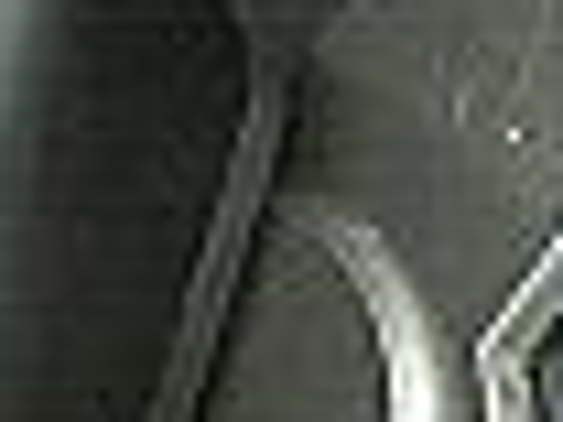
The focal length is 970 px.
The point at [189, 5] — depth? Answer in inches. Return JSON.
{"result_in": 7.8}
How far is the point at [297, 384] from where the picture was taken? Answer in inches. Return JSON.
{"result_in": 7.2}
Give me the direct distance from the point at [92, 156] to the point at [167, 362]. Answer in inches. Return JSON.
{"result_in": 1.7}
